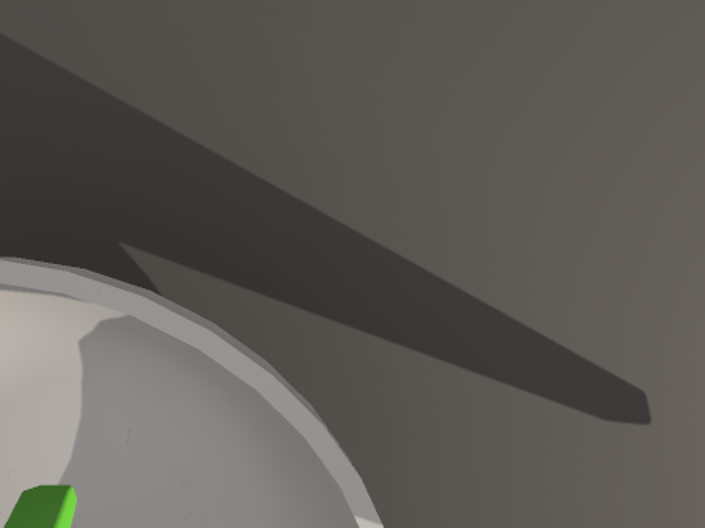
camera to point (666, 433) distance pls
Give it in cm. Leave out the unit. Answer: 13.2
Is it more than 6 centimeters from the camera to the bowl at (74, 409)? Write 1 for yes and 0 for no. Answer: 1
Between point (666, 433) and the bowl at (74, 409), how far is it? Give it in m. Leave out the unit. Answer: 0.096
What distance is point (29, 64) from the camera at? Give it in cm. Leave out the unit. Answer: 11.5
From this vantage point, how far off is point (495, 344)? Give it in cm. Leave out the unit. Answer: 12.8
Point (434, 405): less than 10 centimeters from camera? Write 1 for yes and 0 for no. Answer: 0
